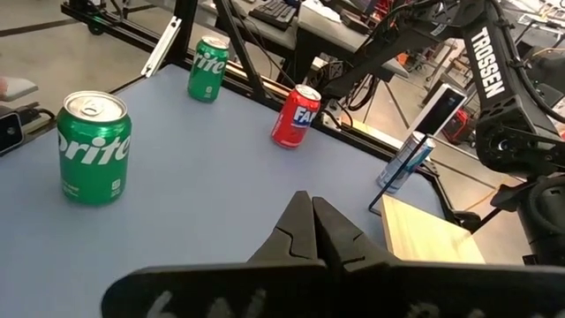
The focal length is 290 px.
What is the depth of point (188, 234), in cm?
36.0
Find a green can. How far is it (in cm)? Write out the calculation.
Location: (213, 54)
Edge pixels: (200, 101), (216, 38)
Size in the image = √((216 - 200)² + (101 - 38)²) = 65 px
Physical size ≈ 13.0 cm
Distance from the camera = focal length · physical size / size in the image = 290 · 13.0 / 65 = 58.0 cm
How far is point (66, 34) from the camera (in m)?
2.206
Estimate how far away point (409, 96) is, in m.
4.937
